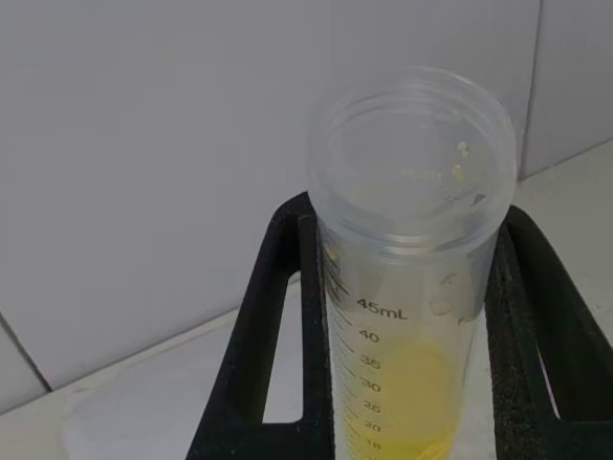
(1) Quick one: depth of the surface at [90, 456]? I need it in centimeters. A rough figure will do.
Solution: Somewhere near 42cm.
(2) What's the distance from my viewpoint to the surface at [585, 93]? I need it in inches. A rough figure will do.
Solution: It's roughly 21in from the lens.
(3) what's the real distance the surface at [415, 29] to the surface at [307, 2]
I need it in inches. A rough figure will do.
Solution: Somewhere around 3in.
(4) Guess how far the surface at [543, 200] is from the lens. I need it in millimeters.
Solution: Roughly 541mm.
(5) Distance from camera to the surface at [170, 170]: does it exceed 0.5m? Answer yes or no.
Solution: no
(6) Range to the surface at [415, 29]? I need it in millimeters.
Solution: Maybe 423mm.
